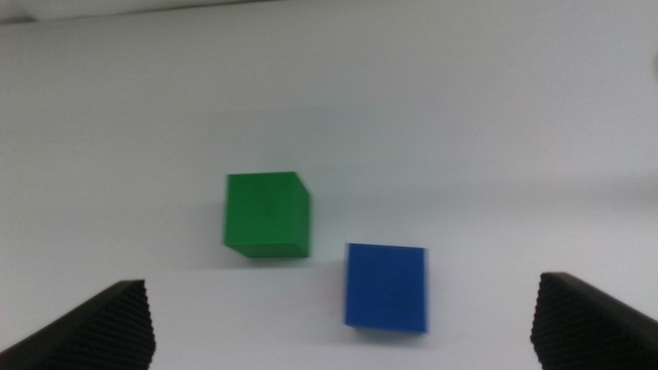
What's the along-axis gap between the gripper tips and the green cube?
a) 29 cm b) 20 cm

b

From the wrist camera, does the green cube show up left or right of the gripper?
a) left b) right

a

